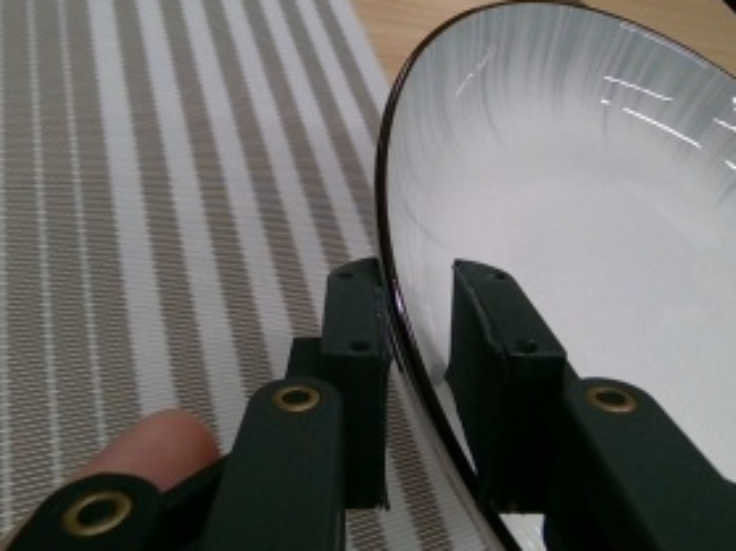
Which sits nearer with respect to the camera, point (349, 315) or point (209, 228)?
point (349, 315)

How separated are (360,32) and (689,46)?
350 mm

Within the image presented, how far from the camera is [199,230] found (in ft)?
0.75

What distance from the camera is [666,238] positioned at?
181 mm

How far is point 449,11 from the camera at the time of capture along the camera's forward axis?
0.39 metres

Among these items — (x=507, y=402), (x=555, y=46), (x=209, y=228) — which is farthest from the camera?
(x=209, y=228)

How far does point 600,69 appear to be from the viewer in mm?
184

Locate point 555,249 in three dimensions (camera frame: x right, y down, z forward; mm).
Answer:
(54, -8, 166)

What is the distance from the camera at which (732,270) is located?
182 mm

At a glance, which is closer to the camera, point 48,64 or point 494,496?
point 494,496

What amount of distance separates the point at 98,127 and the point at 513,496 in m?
0.23

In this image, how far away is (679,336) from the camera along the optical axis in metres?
0.16

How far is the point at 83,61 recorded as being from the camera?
0.25 meters

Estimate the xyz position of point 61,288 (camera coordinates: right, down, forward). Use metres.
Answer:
(-0.105, 0.005, 0.196)

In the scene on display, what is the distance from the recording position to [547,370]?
0.238ft

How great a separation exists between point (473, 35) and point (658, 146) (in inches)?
3.00

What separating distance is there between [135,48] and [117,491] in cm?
26.2

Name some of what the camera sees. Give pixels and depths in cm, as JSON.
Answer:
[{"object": "plate", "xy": [623, 264], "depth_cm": 17.2}]
